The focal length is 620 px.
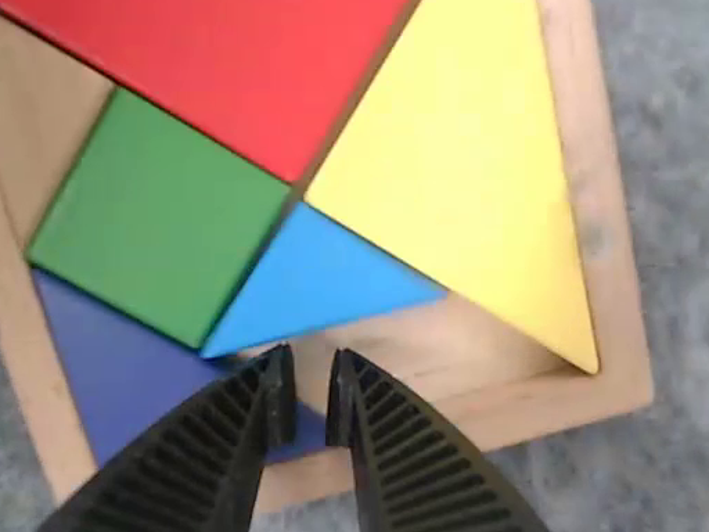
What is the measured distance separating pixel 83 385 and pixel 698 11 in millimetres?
141

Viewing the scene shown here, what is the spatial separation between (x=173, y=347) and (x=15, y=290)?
3.0 centimetres

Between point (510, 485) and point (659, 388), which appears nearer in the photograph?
point (510, 485)

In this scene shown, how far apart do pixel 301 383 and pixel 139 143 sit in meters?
0.056

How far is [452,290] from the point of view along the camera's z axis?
0.122 m

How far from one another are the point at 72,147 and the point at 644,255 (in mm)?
115

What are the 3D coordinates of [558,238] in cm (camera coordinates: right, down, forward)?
(4.0, -0.5, 12.2)

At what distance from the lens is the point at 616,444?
0.460 feet

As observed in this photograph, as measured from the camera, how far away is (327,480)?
12.6 centimetres

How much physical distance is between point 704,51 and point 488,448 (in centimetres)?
9.1

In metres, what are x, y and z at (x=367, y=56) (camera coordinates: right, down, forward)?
(0.002, -0.037, 0.111)

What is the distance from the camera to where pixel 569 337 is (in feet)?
0.415

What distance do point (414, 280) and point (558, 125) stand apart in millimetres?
40

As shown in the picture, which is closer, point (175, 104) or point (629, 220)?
point (175, 104)

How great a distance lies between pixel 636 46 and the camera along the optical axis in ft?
0.416

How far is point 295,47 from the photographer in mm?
110

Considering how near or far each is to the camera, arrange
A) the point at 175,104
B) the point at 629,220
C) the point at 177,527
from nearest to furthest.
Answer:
the point at 177,527
the point at 175,104
the point at 629,220

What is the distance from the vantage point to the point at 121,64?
0.351 feet

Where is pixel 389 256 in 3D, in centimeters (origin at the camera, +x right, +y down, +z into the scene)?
(0.7, -0.2, 11.9)

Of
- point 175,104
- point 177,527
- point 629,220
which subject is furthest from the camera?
point 629,220

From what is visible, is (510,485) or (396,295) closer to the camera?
(510,485)

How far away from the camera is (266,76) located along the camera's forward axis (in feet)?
0.360

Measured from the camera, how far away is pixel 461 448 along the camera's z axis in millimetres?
98
